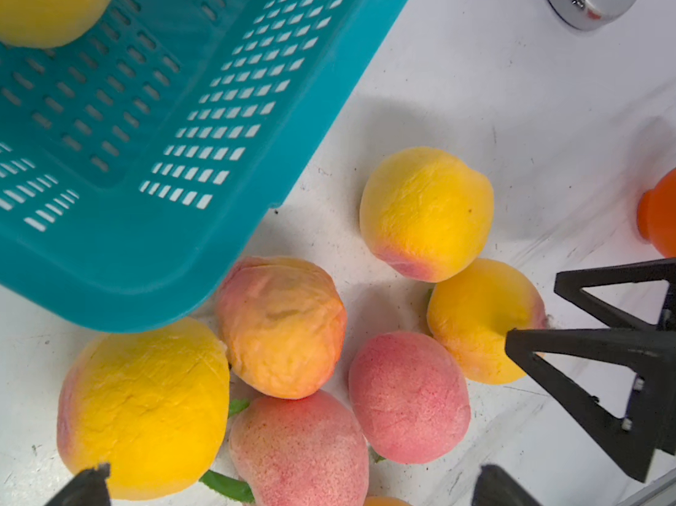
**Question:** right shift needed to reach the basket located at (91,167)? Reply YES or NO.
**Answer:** NO

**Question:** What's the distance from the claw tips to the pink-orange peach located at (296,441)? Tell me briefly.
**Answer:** 11.6 centimetres.

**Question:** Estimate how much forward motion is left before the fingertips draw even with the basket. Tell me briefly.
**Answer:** About 14.0 centimetres.

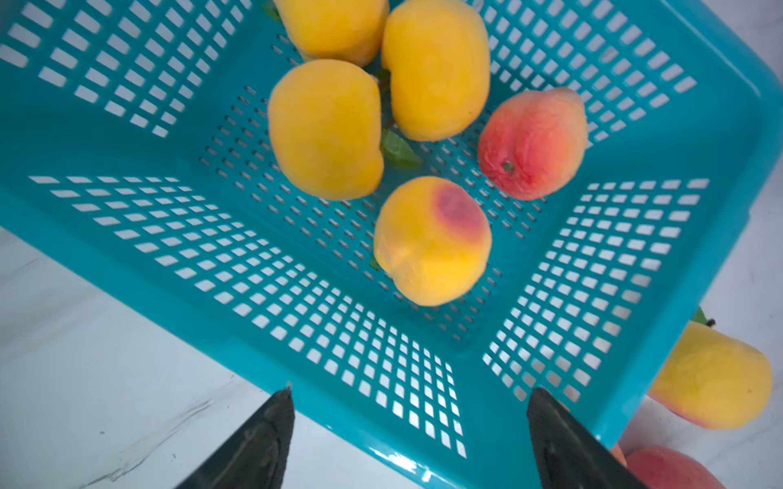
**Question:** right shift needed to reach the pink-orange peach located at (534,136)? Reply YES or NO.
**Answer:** YES

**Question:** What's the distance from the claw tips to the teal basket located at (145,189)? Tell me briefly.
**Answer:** 19.3 centimetres.

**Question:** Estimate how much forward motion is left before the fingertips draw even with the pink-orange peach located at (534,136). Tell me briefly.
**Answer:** About 11.3 centimetres.

